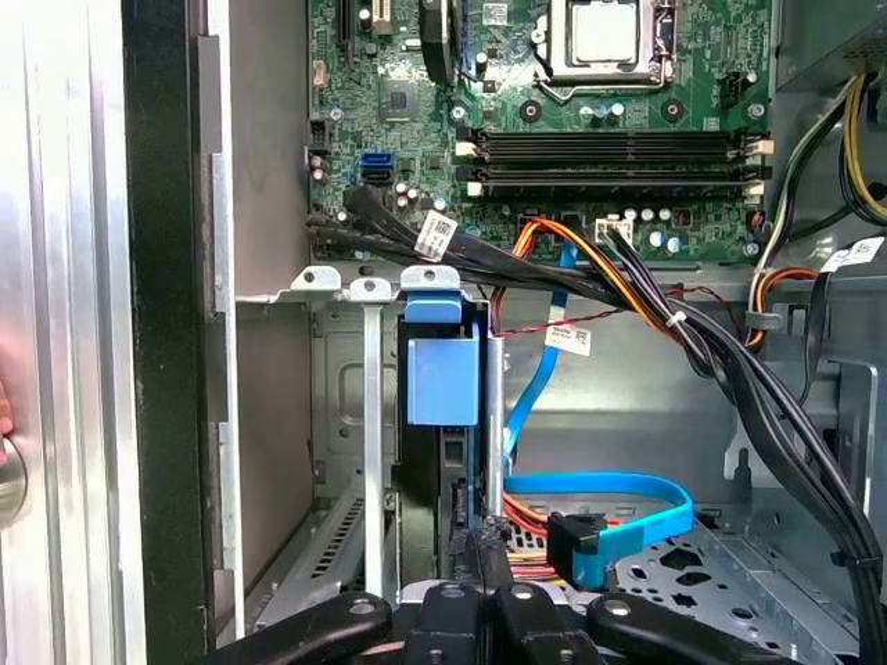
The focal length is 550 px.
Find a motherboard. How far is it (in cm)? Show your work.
Location: (596, 117)
Opposite edges: (312, 131), (767, 131)
Span in pixels = 767 − 312 = 455 px
Actual span ≈ 23.9 cm
Distance = focal length × actual span / span in pixels = 550 × 23.9 / 455 = 28.9 cm
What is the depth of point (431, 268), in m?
0.162
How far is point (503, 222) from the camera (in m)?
0.295
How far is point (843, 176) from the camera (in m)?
0.267
